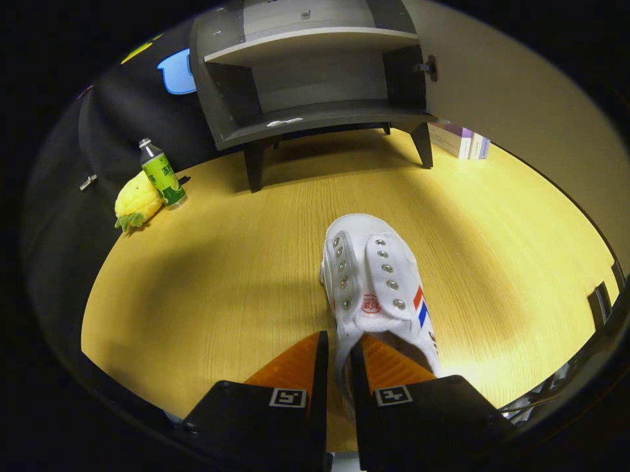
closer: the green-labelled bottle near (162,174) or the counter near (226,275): counter
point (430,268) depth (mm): 201
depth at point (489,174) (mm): 310
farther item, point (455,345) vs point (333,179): point (333,179)
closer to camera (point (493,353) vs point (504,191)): point (493,353)
